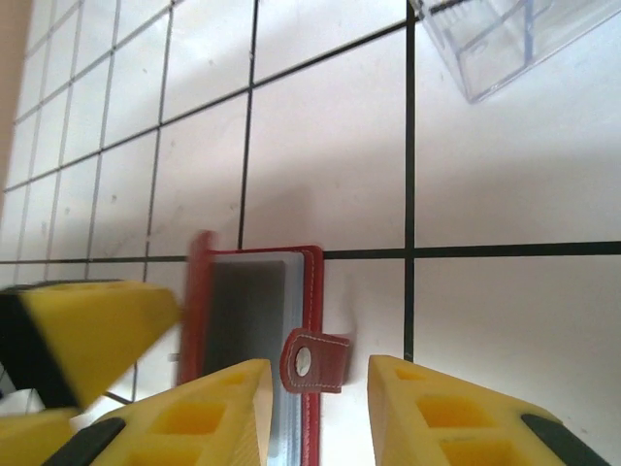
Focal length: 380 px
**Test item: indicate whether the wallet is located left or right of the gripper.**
Left

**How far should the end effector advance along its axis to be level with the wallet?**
Around 3.2 inches

